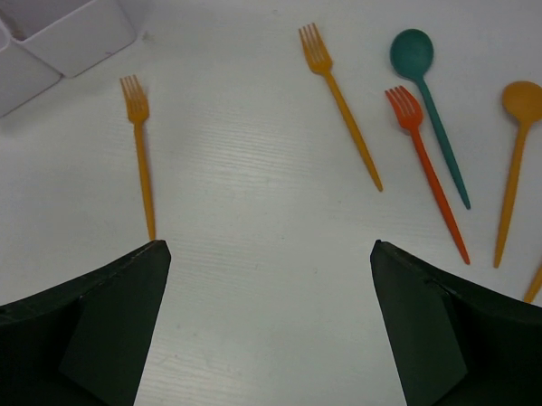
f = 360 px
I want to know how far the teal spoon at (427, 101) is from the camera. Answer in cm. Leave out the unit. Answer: 33.3
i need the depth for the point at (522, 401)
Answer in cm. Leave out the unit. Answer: 6.3
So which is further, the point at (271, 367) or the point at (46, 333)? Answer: point at (271, 367)
